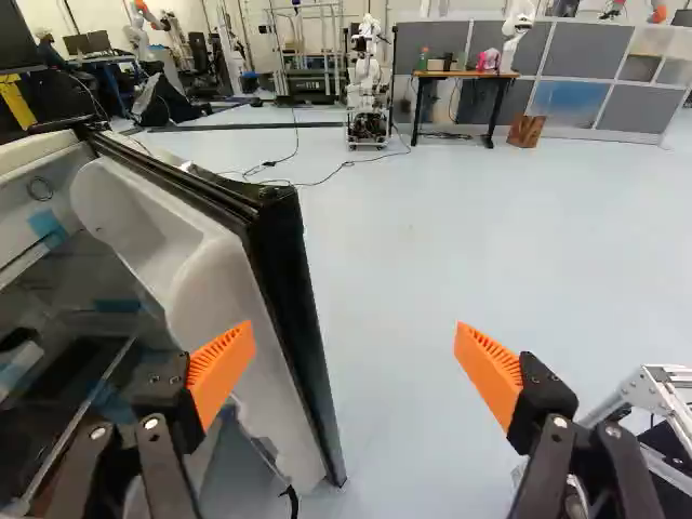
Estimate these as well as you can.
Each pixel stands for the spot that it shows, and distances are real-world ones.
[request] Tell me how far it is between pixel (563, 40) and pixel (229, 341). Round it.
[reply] 14 feet
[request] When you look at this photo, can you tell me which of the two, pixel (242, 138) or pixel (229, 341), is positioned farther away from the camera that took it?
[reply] pixel (242, 138)
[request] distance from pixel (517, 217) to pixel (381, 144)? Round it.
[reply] 6 feet
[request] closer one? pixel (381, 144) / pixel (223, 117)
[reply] pixel (381, 144)
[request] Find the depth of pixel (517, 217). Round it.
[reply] 6 feet
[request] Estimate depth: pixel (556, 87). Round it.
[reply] 10 feet
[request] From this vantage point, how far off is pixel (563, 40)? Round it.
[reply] 9 feet
